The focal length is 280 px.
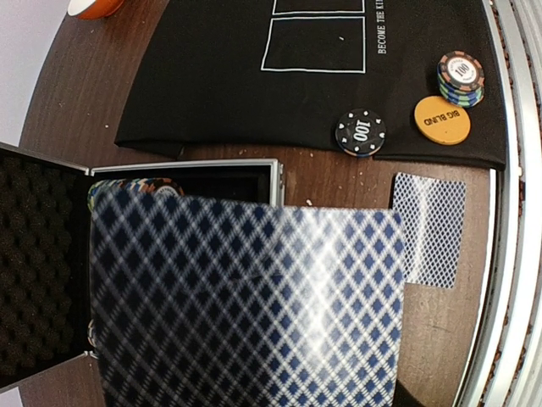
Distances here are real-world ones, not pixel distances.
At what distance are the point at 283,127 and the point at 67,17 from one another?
0.580 m

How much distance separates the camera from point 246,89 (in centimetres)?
24.7

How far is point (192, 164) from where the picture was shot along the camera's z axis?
223 millimetres

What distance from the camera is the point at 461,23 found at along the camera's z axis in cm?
20.1

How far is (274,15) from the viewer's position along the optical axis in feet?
0.825

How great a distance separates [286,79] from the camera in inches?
9.43

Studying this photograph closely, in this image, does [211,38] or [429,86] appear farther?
[211,38]

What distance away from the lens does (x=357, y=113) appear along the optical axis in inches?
8.25

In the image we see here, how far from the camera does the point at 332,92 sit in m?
0.229

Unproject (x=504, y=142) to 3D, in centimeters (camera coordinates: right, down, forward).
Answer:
(18.7, -5.7, 18.0)

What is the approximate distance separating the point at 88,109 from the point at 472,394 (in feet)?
1.797

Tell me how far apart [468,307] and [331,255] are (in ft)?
0.691

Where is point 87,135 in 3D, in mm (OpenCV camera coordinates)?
(-252, -101, 308)

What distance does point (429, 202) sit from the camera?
8.09 inches

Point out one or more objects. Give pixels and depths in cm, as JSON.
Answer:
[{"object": "glossy diamond-patterned card", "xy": [246, 306], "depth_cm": 5.1}]

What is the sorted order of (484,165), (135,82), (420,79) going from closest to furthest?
(484,165), (420,79), (135,82)

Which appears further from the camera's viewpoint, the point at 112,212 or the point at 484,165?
the point at 484,165

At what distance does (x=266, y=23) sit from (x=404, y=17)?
0.141 metres
